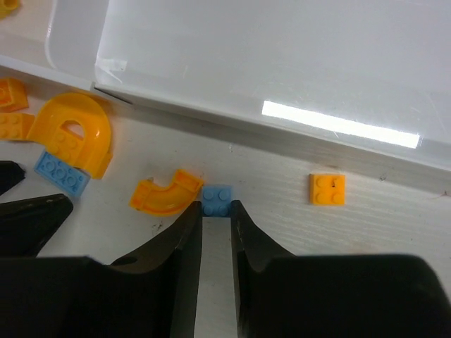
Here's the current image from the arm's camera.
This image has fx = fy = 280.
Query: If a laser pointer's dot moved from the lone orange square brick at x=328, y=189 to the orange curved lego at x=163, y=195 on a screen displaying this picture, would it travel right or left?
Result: left
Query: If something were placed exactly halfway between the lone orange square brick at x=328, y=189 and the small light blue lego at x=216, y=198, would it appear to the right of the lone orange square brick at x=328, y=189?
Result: no
